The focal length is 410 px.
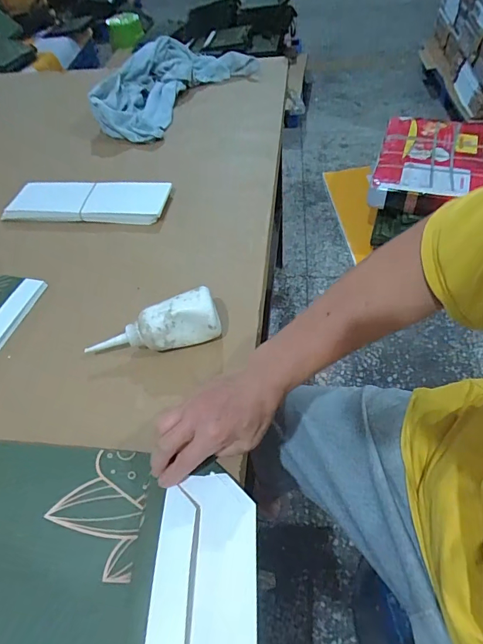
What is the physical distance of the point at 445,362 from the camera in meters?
1.215

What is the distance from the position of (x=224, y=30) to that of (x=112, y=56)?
67.1 centimetres

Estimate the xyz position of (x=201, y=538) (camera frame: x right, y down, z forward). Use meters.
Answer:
(-0.036, 0.198, 0.377)

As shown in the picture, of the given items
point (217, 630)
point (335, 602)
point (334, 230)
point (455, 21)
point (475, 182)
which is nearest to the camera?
point (217, 630)

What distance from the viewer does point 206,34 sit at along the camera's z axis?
2.068m

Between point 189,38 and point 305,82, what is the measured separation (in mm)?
668

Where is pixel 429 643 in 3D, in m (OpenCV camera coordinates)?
(0.165, 0.281, 0.360)

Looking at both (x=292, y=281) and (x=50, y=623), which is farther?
(x=292, y=281)

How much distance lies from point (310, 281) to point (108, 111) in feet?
2.895

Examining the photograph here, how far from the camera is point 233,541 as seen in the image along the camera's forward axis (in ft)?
1.213

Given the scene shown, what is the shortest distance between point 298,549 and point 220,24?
2.237 metres

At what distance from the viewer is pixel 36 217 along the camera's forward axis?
0.696 metres

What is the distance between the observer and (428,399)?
0.444 metres

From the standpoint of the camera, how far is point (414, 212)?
139.4 cm

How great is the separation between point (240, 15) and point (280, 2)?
23.8 cm

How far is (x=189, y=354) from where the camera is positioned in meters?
0.501

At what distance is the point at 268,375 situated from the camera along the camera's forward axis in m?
0.392

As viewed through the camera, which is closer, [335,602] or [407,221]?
[335,602]

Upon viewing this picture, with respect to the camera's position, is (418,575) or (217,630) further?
(418,575)

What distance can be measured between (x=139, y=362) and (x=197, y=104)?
679mm

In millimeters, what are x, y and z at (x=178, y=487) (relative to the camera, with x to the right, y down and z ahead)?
(-62, 162, 402)

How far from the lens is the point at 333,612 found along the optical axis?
884 millimetres

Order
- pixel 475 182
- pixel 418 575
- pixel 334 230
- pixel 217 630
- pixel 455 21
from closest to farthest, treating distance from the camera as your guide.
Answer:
pixel 217 630 < pixel 418 575 < pixel 475 182 < pixel 334 230 < pixel 455 21
